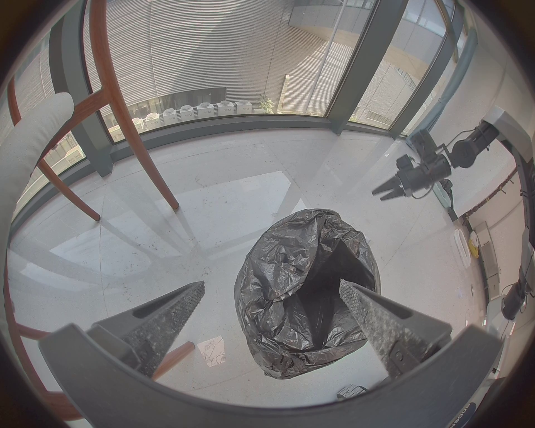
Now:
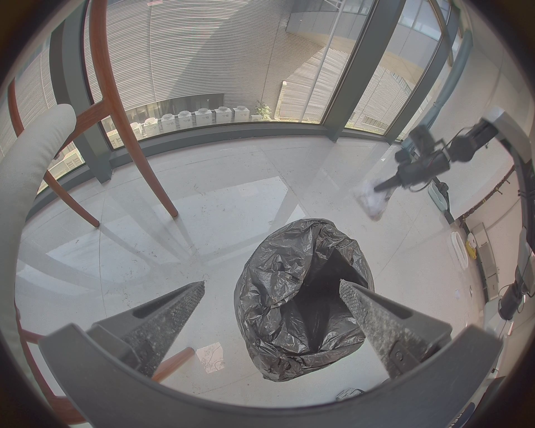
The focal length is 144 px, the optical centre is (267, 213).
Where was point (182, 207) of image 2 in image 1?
[184, 199]
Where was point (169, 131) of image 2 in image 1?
[170, 124]
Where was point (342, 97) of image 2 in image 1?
[346, 89]
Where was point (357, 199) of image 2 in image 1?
[362, 193]
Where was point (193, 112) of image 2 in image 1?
[195, 106]
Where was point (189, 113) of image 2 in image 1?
[191, 107]
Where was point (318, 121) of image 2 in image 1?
[322, 114]
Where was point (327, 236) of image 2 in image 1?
[333, 228]
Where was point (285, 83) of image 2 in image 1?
[288, 76]
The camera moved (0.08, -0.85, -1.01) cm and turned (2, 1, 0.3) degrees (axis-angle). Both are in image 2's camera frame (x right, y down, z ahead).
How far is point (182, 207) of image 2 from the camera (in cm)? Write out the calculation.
In image 1: (184, 199)
Lens distortion: too large to triangulate
Estimated depth ≈ 47.1 cm
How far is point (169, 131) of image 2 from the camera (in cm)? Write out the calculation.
In image 1: (170, 124)
Lens distortion: too large to triangulate
Estimated depth ≈ 57.8 cm
